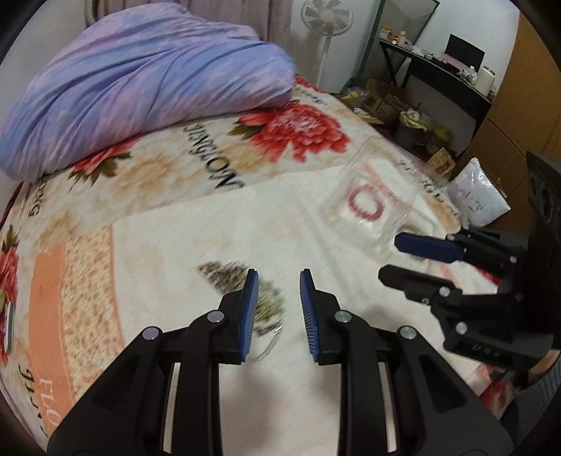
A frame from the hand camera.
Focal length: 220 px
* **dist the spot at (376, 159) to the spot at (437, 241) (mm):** 327
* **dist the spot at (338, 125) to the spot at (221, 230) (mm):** 428
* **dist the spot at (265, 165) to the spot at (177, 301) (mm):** 259
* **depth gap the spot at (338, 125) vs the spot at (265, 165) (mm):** 148
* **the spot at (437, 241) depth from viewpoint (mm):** 133
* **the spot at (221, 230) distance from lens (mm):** 280
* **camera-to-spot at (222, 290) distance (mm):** 239
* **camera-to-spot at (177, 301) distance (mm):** 221
